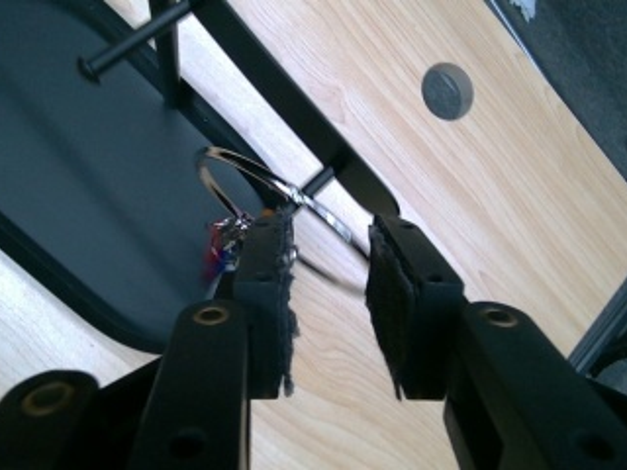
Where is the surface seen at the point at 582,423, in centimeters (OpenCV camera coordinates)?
(3.2, 2.2, 5.1)

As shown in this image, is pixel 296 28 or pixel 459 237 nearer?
pixel 296 28

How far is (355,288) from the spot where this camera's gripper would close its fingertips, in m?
0.232

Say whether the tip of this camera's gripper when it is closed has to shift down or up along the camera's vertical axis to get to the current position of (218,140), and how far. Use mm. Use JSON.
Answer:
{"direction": "up", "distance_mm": 76}

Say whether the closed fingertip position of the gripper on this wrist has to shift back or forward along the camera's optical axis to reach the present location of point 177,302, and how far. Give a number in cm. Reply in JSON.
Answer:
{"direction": "forward", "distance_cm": 18.7}

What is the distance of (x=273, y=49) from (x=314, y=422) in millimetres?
288

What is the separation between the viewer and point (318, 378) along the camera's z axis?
33.1 cm

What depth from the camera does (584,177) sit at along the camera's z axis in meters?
0.405

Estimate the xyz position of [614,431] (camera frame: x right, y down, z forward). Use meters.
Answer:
(0.034, 0.023, 0.050)

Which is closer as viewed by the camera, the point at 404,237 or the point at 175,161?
the point at 404,237

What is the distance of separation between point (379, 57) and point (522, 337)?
32.3 cm

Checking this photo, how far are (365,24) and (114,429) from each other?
0.352m

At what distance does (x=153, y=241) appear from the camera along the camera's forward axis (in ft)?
0.968

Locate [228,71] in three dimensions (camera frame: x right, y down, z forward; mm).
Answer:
(-64, -122, 313)

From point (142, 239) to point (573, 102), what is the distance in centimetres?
124.0

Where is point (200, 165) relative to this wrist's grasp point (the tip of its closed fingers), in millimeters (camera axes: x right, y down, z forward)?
(-85, -57, 192)

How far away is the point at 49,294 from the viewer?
0.916ft

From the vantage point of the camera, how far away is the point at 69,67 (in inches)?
11.06

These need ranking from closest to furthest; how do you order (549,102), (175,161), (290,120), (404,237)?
(404,237), (290,120), (175,161), (549,102)

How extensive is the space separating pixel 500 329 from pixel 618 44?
1.492 meters

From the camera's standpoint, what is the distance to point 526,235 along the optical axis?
38.6 centimetres

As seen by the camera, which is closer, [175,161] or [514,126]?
[175,161]

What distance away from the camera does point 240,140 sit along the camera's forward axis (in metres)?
0.315

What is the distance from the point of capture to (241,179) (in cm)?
31.4

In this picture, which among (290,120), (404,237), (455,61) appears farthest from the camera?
(455,61)

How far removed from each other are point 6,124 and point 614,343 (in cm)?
143.5

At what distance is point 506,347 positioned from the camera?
6.5 centimetres
